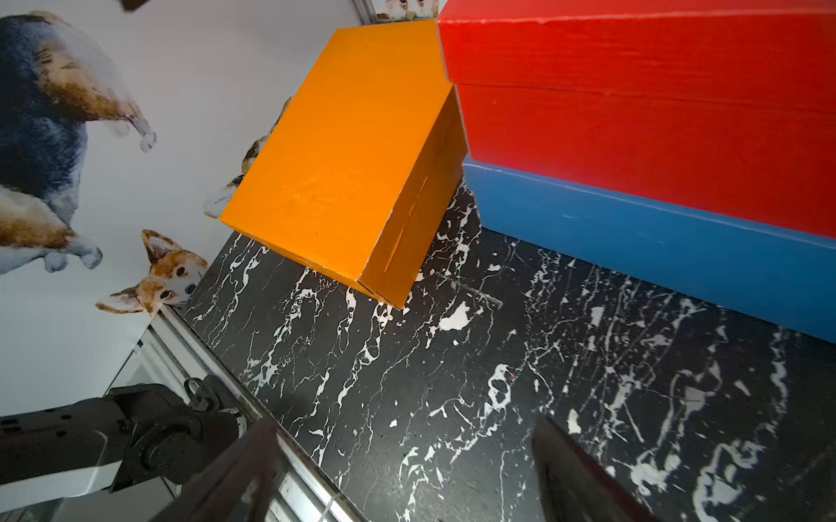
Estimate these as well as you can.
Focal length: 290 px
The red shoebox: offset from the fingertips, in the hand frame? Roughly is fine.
right 137 millimetres, up 90 millimetres, forward 109 millimetres
